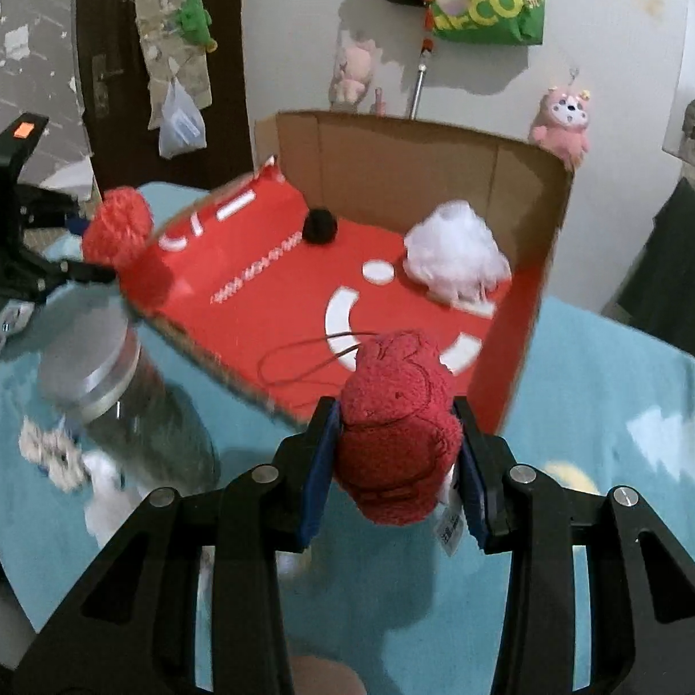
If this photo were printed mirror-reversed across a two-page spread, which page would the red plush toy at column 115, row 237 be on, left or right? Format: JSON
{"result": "right"}
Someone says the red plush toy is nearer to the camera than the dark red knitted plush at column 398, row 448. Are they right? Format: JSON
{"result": "no"}
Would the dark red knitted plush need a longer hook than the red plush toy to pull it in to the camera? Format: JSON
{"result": "no"}
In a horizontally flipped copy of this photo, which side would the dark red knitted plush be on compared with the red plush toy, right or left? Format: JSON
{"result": "left"}
